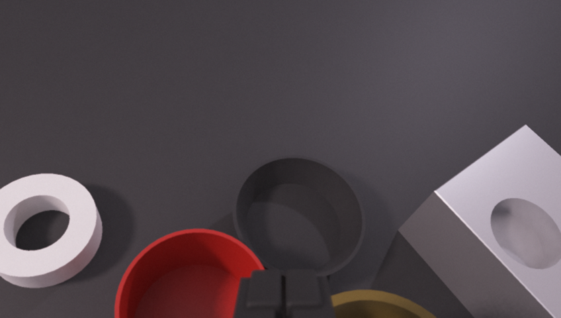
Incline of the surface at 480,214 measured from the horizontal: 0°
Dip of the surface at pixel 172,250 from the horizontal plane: 90°
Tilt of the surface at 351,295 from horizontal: 0°
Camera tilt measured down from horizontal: 57°
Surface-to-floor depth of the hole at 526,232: 17 mm
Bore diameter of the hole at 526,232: 41 mm
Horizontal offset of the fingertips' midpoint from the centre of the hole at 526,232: 160 mm
